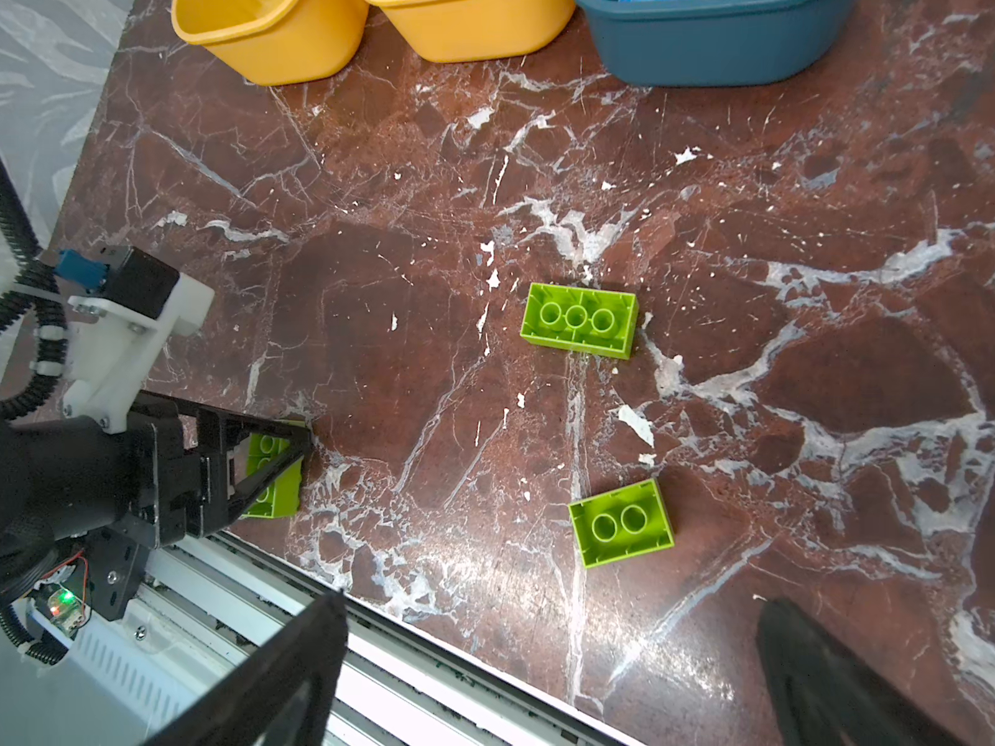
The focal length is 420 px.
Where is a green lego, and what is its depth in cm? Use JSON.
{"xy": [277, 503], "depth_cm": 29.5}
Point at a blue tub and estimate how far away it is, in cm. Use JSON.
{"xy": [663, 42], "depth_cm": 23.0}
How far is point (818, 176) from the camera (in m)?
0.234
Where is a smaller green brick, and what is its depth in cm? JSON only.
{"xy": [621, 521], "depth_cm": 21.7}
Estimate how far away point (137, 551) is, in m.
0.348
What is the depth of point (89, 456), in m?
0.210
